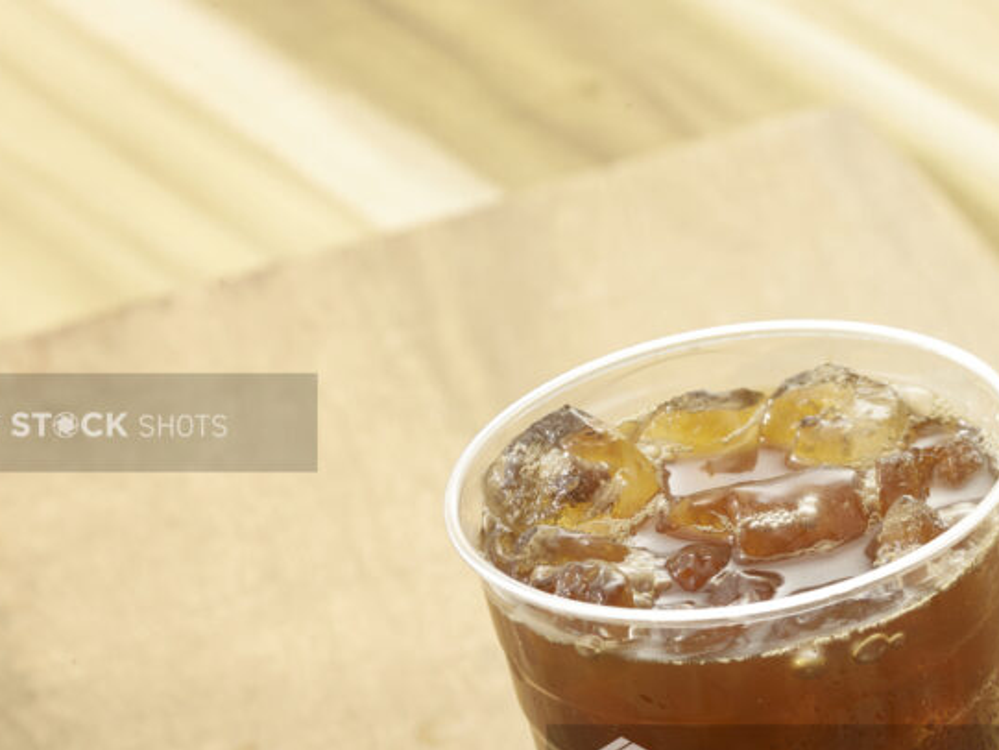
Between the ice cube located at column 774, row 514 and the cup rim located at column 769, row 603, how far is it? Answer in a sentence.
Measured in 3D, the distance from the cup rim located at column 769, row 603 to the ice cube located at column 774, row 514 is 31mm.
Compute the depth of the cup rim located at column 769, row 603 in camera coordinates. Answer in a sentence.
From the viewpoint of this photo, the cup rim located at column 769, row 603 is 603mm away.
How far away does the ice cube located at column 774, row 514 sit from the point where this was shot? Answer in a sentence.
Along the camera's viewing axis, the ice cube located at column 774, row 514 is 630mm out.
What's the depth to pixel column 602, row 531? Answer in a sentence.
The image puts pixel column 602, row 531 at a depth of 630mm.
Tell which is farther away: pixel column 841, row 366 or pixel column 61, row 730. Answer in a sentence.
In this photo, of pixel column 841, row 366 and pixel column 61, row 730, the more distant one is pixel column 61, row 730.
what depth is pixel column 266, row 645 at
Answer in a sentence.
Pixel column 266, row 645 has a depth from the camera of 874mm.
